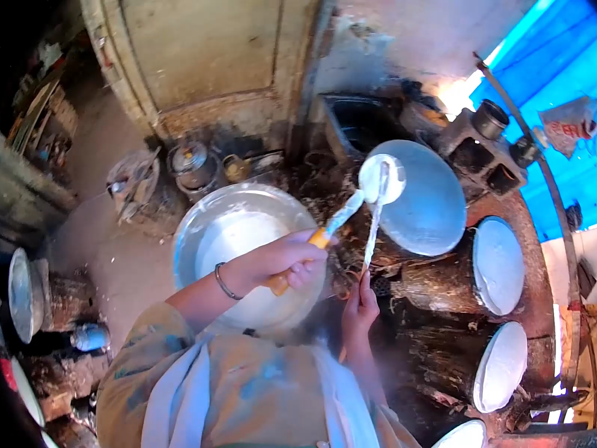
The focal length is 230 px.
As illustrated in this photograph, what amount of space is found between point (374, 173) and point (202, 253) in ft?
2.13

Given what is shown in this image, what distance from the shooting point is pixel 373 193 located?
0.41 meters

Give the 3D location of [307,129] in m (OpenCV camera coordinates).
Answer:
(0.038, -0.548, 1.254)

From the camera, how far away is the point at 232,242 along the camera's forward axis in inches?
32.23

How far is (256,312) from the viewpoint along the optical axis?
2.536ft

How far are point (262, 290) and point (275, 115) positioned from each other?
2.827 feet

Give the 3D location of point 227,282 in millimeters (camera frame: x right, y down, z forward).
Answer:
(-101, 80, 307)

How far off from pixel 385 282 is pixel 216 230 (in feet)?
2.67

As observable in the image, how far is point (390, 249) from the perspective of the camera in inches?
23.58

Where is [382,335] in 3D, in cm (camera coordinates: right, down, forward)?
(49.0, 66.3, 118.6)

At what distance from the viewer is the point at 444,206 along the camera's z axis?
1.879 ft

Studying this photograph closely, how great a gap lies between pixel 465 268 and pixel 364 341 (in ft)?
1.59

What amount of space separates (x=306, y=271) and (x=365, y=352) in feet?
0.74

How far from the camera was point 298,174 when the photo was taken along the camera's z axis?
4.490 ft

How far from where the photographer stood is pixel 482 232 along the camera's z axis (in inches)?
23.28

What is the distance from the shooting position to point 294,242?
317 mm

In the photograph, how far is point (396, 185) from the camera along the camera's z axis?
16.76 inches

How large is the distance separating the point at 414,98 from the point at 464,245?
0.76m
